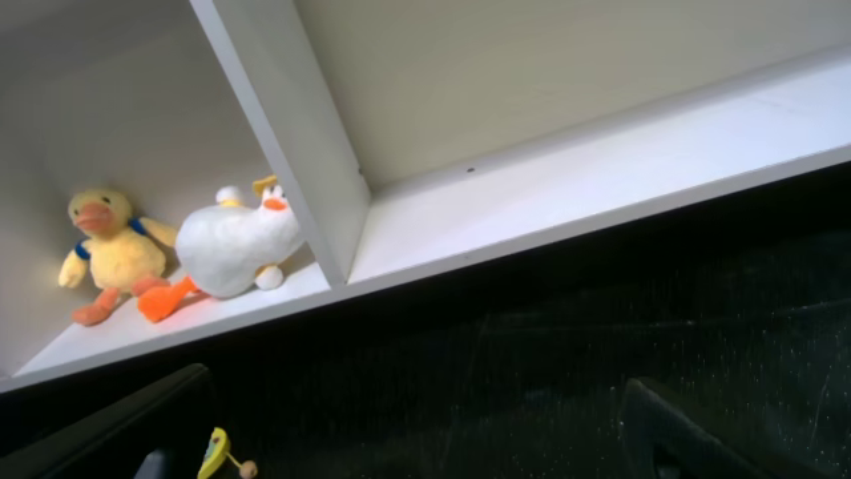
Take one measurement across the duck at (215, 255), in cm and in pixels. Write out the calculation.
Physical size ≈ 7.3 cm
Edges: (202, 207), (227, 297)
Size in the image = √((227 - 202)² + (297 - 207)²) = 93 px
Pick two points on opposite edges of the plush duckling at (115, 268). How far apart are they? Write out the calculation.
Physical size ≈ 11.6 cm
Edges: (109, 315), (125, 197)
Size in the image = √((125 - 109)² + (315 - 197)²) = 119 px
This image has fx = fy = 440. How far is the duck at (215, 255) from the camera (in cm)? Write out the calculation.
Distance from the camera = focal length × physical size / size in the image = 440 × 7.3 / 93 = 34.5 cm
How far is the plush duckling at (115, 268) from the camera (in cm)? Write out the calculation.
Distance from the camera = focal length × physical size / size in the image = 440 × 11.6 / 119 = 42.9 cm
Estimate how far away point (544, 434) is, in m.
0.250
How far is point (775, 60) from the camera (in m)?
0.410
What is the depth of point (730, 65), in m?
0.409
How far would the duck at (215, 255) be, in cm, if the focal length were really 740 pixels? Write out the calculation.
Distance from the camera = focal length × physical size / size in the image = 740 × 7.3 / 93 = 58.1 cm
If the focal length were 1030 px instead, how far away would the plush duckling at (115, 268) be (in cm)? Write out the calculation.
Distance from the camera = focal length × physical size / size in the image = 1030 × 11.6 / 119 = 100.4 cm
